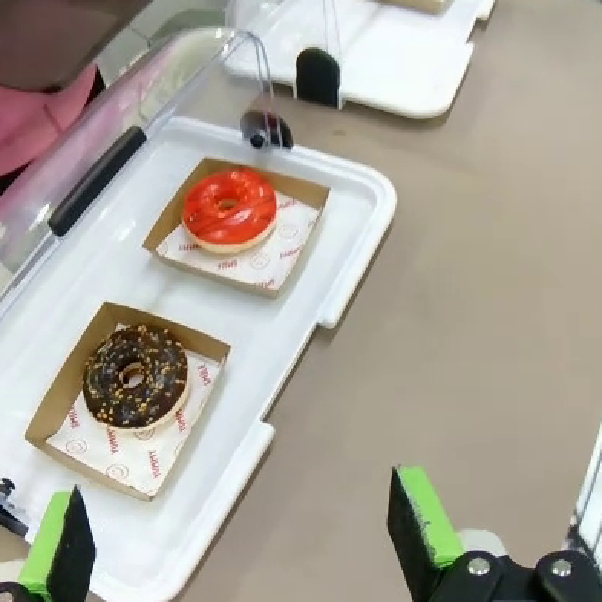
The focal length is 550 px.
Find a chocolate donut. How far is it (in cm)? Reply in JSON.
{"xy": [137, 374], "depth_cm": 46.0}
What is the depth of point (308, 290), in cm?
49.0
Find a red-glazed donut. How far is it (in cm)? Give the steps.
Location: (232, 206)
Endpoints: (183, 211), (276, 211)
Apparent size = 276 - 183 = 93 px
Physical size ~ 8.9 cm
Distance = focal length * physical size / apparent size = 550 * 8.9 / 93 = 52.6 cm
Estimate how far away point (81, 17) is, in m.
0.479
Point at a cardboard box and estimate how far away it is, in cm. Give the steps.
Location: (134, 464)
Endpoints: (87, 476), (165, 320)
Apparent size = sqrt((165 - 87)**2 + (476 - 320)**2) = 174 px
Physical size ~ 14.9 cm
Distance = focal length * physical size / apparent size = 550 * 14.9 / 174 = 47.1 cm
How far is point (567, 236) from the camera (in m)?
0.488
